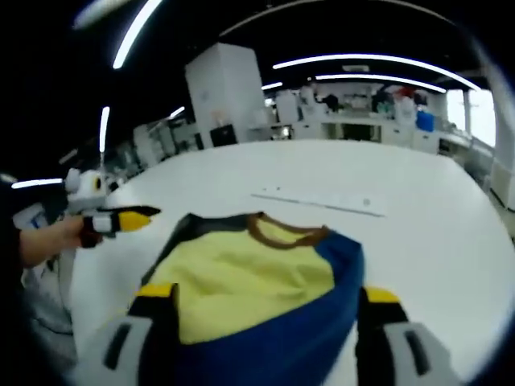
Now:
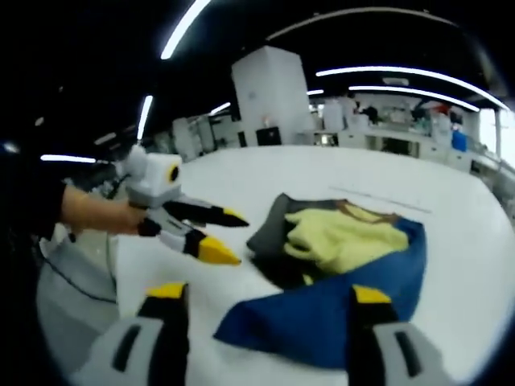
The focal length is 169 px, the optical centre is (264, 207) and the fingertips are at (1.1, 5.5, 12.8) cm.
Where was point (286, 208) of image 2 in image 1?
[186, 233]
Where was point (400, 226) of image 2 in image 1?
[327, 249]
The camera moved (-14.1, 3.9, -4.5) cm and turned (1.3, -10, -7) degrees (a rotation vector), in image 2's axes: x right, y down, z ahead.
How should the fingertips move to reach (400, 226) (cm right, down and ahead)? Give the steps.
In image 1: (327, 249)
Lens distortion: too large to triangulate
Depth by eye ≈ 23.9 cm
Right of the camera ≈ 25.3 cm
Down from the camera ≈ 3.4 cm
Offset = (right, down, depth) − fingertips = (25.3, 3.4, 23.9) − (1.1, 5.5, 12.8) = (24.2, -2.1, 11.1) cm
Between the fingers? no
